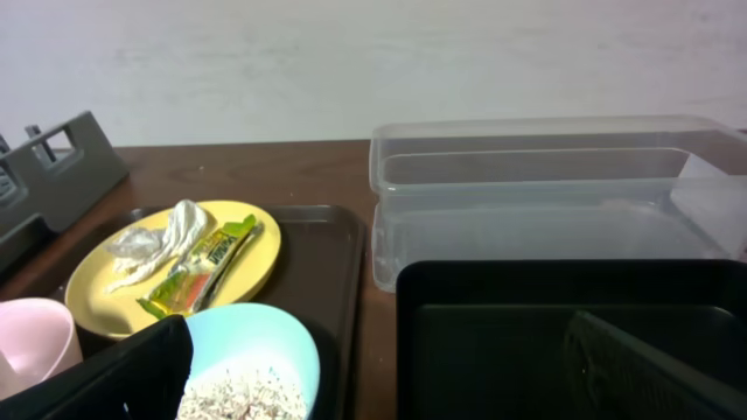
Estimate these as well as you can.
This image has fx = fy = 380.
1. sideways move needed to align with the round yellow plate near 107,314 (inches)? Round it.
left: 9 in
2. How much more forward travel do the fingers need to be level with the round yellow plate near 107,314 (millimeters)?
approximately 172 mm
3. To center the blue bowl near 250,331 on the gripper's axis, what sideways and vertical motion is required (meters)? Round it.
left: 0.08 m and down: 0.11 m
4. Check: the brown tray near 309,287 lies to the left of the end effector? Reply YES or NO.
YES
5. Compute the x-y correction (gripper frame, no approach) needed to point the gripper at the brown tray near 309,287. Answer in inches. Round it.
left: 2 in and down: 5 in
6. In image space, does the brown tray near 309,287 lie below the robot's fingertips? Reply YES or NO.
NO
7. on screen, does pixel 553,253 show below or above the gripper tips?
above
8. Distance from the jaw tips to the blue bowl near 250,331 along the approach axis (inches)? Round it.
approximately 5 in
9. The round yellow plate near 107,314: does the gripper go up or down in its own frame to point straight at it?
down
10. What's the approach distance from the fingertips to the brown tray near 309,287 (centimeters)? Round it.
approximately 20 cm
